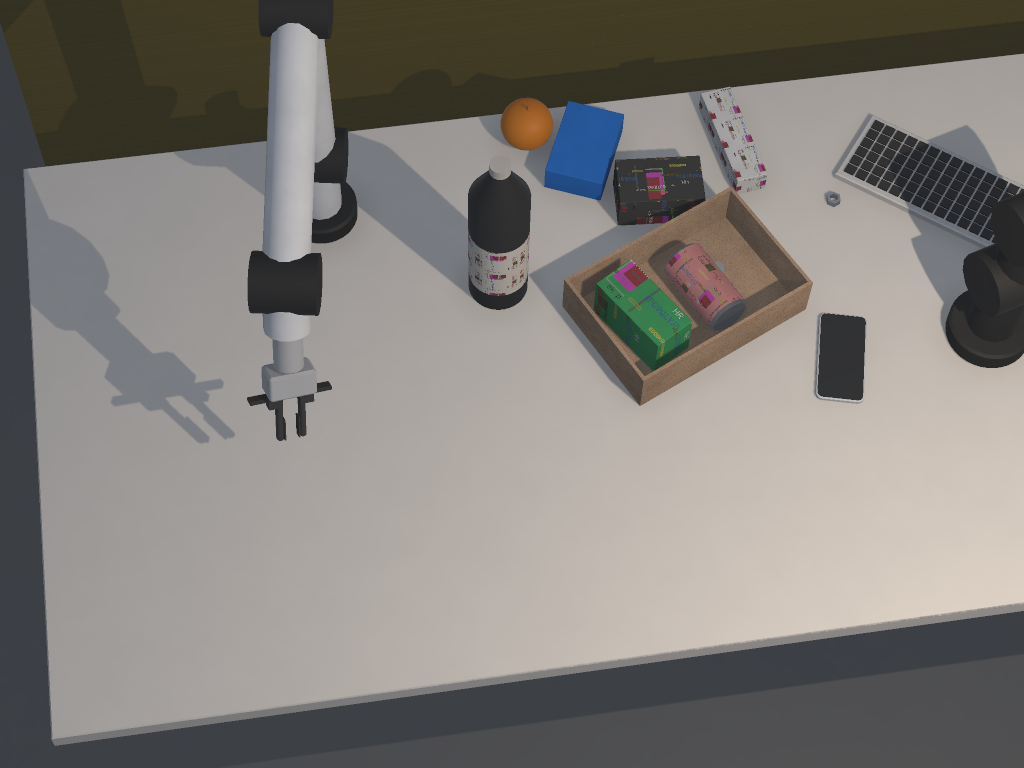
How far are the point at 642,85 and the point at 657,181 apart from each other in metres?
0.534

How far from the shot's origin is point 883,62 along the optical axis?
3656mm

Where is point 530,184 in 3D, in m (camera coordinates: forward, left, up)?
(3.186, -0.028, 0.305)

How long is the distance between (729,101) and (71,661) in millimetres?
1299

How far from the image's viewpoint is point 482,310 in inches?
121.13

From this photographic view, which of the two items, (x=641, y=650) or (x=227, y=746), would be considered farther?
(x=227, y=746)

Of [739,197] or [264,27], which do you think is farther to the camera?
[739,197]

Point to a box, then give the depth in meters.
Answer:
(656, 188), 3.111 meters

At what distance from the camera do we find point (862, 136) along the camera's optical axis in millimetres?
3222

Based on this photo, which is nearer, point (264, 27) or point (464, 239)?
point (264, 27)

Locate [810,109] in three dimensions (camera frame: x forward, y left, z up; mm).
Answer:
(3262, -467, 429)

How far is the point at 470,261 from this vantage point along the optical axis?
9.877 feet

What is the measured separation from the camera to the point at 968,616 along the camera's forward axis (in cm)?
287.5

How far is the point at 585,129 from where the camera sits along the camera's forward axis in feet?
10.434

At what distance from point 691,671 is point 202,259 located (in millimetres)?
1232

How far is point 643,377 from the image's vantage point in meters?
2.940

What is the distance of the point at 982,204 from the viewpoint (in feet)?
10.381

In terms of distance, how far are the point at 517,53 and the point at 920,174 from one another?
28.24 inches
